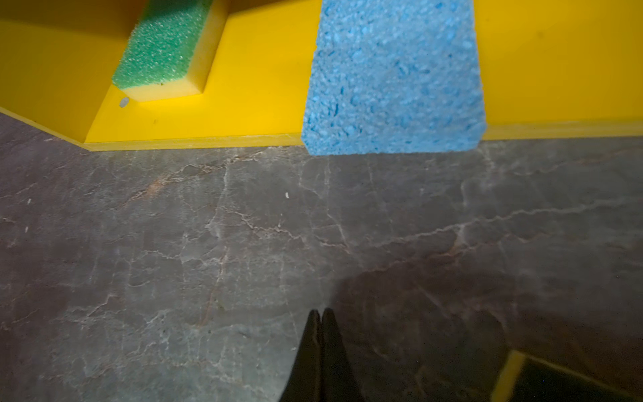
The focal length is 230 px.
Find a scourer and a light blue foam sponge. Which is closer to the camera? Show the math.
Scourer: at (166, 62), depth ≈ 15.3 cm
Light blue foam sponge: at (396, 87), depth ≈ 10.1 cm
Compare the depths: 10.1 < 15.3
Closer to the camera: light blue foam sponge
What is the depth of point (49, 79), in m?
0.169
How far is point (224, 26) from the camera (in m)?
0.180
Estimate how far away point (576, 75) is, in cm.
9.6
